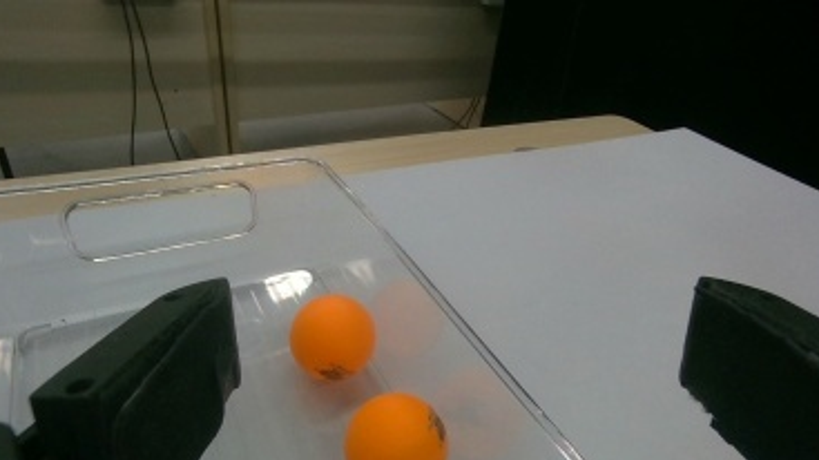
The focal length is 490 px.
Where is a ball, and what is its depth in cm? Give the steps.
Pixel: (333, 338)
Edges: (291, 337), (376, 337)
Size in pixels = 376 − 291 = 85 px
Actual size ≈ 3.9 cm
Distance = focal length × actual size ÷ size in pixels = 490 × 3.9 ÷ 85 = 22.5 cm
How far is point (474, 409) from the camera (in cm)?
24.1
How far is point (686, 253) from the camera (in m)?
0.389
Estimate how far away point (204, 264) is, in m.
0.297
